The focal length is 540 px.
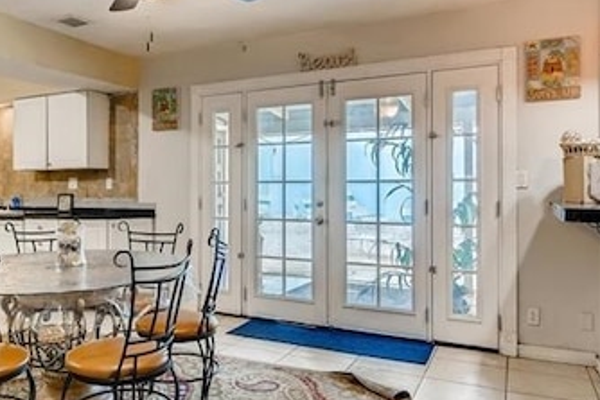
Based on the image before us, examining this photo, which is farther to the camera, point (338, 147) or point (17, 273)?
point (338, 147)

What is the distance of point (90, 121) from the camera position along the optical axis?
5112mm

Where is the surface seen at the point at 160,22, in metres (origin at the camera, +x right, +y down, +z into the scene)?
(-1.09, -1.39, 4.05)

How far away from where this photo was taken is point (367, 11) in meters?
4.06

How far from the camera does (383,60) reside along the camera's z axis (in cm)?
432

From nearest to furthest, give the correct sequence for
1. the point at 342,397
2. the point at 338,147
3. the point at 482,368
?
the point at 342,397 < the point at 482,368 < the point at 338,147

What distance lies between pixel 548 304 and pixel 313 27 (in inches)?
104

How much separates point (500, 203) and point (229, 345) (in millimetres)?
2176

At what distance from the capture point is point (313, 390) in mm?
3180

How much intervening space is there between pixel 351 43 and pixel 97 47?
223 cm

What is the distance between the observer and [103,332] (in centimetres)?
388

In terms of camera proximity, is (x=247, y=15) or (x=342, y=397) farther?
(x=247, y=15)

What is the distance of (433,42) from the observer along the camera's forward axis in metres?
4.19

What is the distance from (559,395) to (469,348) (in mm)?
840

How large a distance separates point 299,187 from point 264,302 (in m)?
1.06

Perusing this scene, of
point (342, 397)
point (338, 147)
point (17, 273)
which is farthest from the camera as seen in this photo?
point (338, 147)

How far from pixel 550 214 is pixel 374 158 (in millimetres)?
1231

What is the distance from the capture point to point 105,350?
2303 mm

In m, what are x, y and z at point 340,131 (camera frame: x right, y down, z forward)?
(0.30, -0.55, 4.43)

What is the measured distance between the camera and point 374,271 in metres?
4.38

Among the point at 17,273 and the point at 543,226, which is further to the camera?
the point at 543,226

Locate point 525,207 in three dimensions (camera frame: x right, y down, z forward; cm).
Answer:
(150, 5, 399)

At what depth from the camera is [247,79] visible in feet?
15.4
